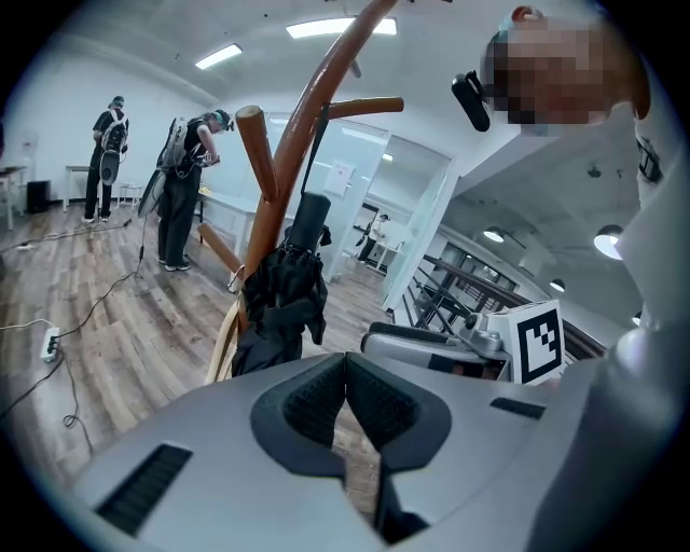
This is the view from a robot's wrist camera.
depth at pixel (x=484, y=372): 11cm
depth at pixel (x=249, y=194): 266cm
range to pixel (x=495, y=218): 378cm
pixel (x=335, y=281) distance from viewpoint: 285cm
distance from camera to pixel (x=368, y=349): 14cm
